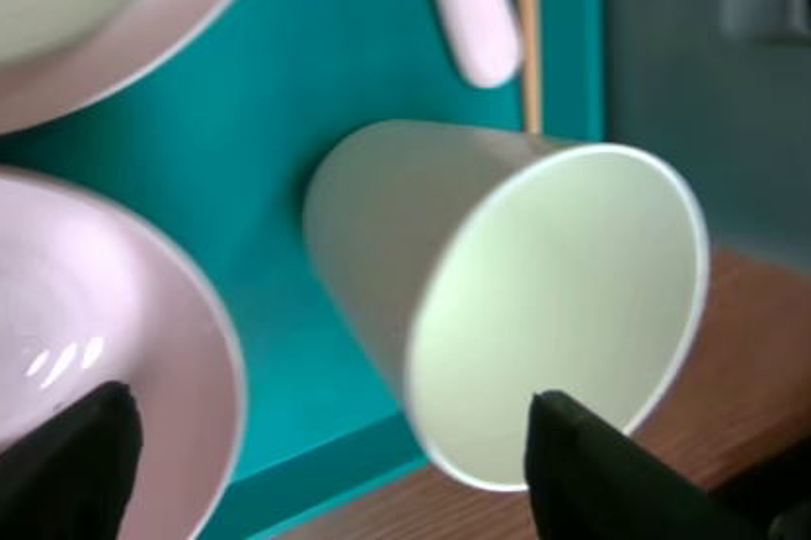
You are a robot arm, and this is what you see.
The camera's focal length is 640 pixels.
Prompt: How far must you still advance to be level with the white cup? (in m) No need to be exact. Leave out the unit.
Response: 0.08

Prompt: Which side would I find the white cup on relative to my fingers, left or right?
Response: right

